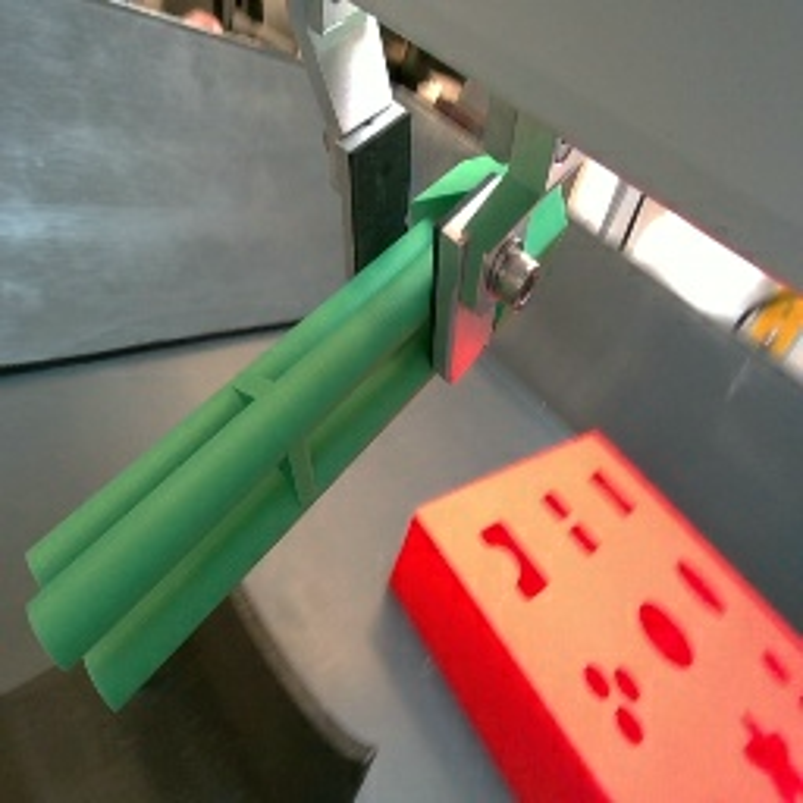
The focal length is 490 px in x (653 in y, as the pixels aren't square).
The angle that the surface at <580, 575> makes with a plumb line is 89°.
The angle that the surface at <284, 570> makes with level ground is 0°.
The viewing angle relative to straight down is 59°.
